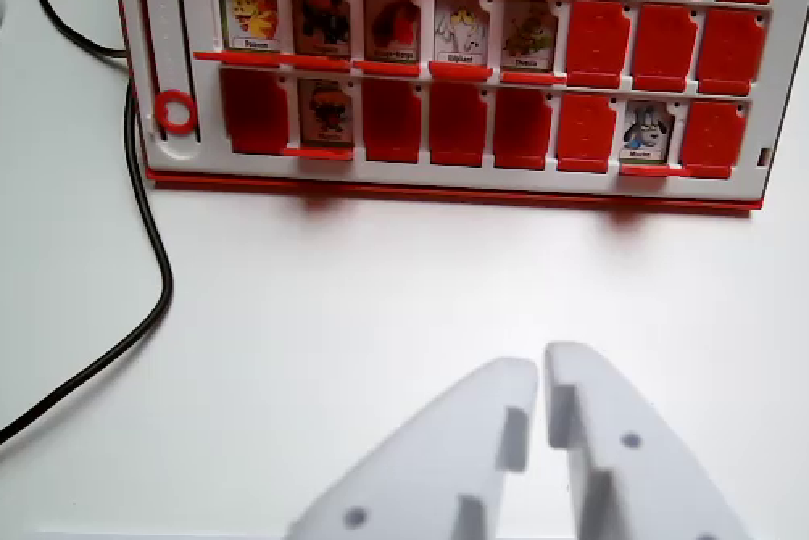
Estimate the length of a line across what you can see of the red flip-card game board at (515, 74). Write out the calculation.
True size ≈ 30.4 cm
Edges: (132, 74), (795, 74)
Size in pixels = 795 - 132 = 663 px
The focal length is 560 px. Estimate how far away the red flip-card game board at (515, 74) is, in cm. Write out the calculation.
Distance = focal length * true size / size in pixels = 560 * 30.4 / 663 = 25.7 cm
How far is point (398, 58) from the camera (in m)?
0.258
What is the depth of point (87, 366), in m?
0.227
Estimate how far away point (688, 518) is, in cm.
6.1
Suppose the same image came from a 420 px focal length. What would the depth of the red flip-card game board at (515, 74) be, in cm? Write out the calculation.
Distance = focal length * true size / size in pixels = 420 * 30.4 / 663 = 19.3 cm
